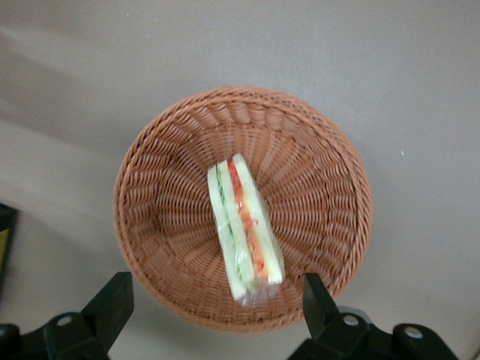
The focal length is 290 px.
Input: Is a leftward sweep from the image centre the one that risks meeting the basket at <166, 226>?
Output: yes
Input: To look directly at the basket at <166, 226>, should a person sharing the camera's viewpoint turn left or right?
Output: left
